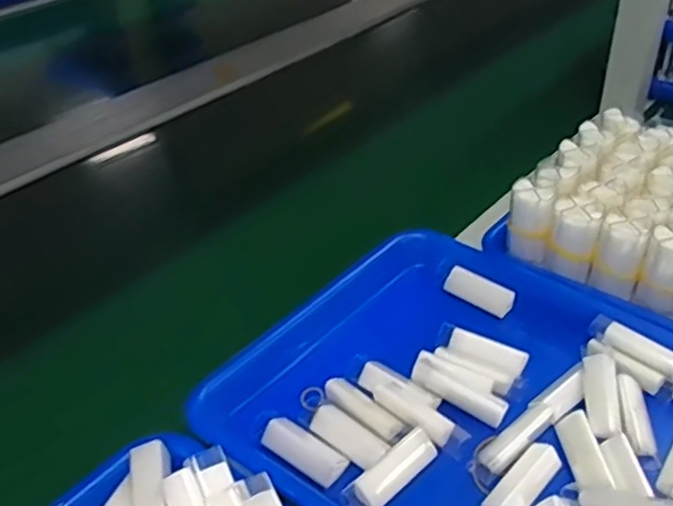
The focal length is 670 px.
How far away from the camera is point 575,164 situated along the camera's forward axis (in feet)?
1.734

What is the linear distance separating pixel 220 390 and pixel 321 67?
5.338ft

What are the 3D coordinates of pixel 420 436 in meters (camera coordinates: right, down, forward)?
(0.052, 0.113, 0.403)

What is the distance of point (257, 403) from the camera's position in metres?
0.442

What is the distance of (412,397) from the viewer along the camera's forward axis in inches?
16.62

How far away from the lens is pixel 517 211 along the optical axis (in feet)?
1.651

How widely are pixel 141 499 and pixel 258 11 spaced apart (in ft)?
7.460

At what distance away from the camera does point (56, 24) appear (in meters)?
1.265

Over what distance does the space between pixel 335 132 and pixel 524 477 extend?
67.36 inches

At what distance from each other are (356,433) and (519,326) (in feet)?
0.517

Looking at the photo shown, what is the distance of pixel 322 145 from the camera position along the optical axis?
2.039m

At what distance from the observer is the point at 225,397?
433 millimetres

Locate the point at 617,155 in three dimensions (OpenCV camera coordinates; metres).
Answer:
(0.234, -0.081, 0.536)

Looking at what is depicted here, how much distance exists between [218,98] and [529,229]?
5.371 ft

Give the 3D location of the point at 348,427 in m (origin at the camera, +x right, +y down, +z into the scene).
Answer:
(0.009, 0.111, 0.423)

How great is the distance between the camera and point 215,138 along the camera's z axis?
2.018 metres

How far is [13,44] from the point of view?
4.081 ft

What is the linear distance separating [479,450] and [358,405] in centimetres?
8.2
